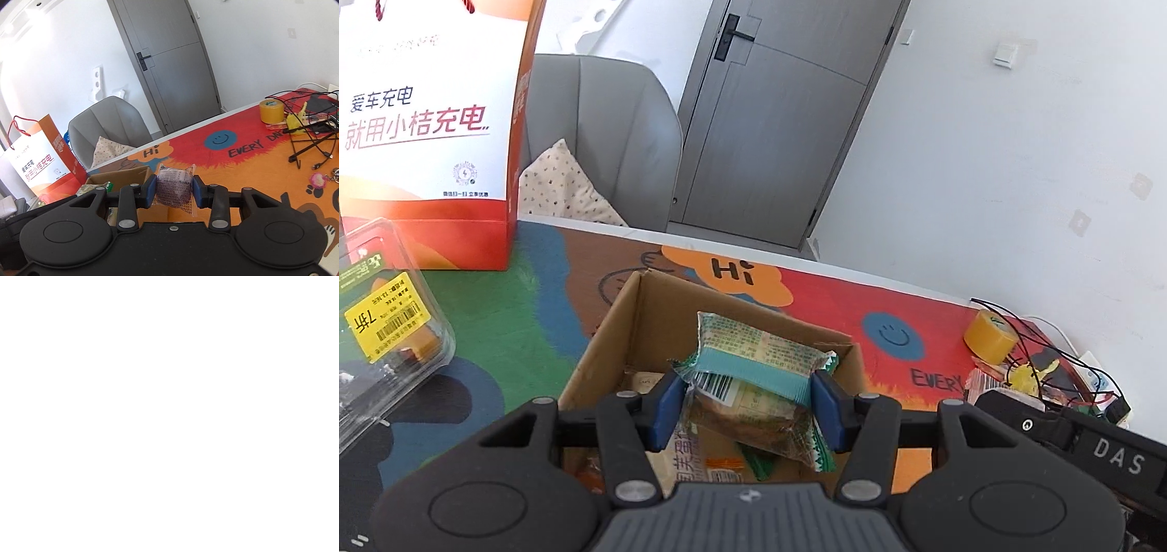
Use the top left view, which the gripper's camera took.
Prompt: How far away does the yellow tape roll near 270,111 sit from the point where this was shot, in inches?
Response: 14.6 inches.

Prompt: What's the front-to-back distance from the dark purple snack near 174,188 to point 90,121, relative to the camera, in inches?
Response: 28.3 inches.

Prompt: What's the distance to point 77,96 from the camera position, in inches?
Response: 63.0 inches.

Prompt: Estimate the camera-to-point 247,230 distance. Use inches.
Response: 1.9 inches.

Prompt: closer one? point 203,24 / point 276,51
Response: Point 276,51.

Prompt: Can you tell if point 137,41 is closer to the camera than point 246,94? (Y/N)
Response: N.

